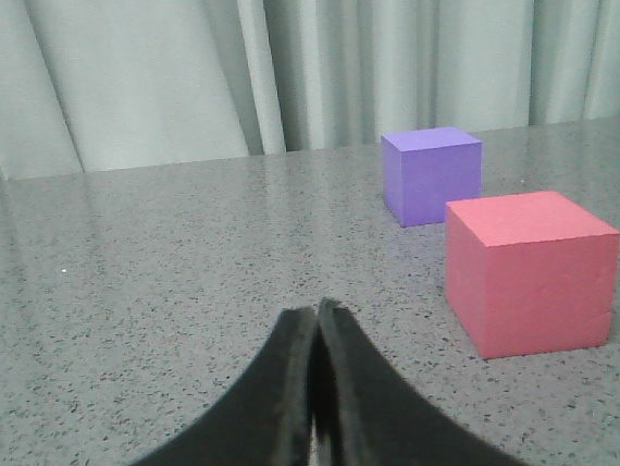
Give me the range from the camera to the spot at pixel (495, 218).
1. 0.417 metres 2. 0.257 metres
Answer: 2.
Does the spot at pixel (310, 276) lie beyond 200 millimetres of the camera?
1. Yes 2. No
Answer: 1.
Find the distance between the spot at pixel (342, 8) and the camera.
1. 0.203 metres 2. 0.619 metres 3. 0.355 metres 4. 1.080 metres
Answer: 2.
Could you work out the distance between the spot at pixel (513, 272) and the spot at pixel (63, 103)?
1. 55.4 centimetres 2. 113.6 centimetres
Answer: 1.
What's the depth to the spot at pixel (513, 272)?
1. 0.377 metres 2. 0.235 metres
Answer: 2.
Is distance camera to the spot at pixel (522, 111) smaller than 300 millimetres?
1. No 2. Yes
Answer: 1.
